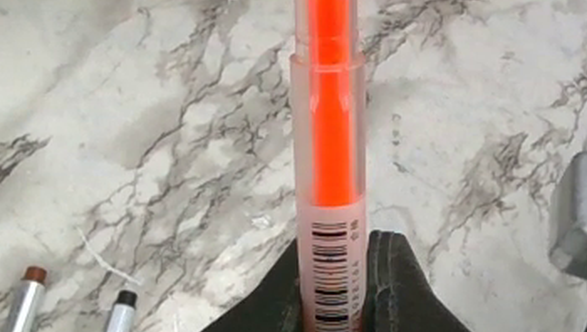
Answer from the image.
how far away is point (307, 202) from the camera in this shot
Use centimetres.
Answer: 9.7 cm
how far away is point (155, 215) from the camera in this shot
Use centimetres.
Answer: 38.2 cm
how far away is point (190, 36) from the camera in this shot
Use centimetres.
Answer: 44.2 cm
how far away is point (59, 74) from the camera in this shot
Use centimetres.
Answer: 40.2 cm
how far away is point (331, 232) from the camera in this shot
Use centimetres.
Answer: 9.8 cm
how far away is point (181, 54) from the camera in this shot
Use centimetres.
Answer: 43.4 cm
